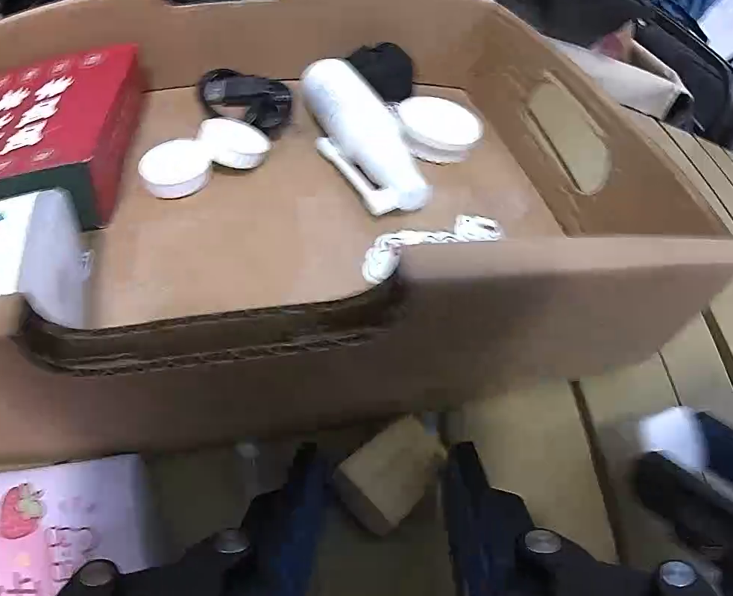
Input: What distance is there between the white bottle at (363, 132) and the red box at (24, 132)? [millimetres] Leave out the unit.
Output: 148
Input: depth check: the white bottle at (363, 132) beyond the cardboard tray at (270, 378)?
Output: Yes.
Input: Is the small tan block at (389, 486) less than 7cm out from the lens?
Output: No.
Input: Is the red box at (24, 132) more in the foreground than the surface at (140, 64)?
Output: Yes.
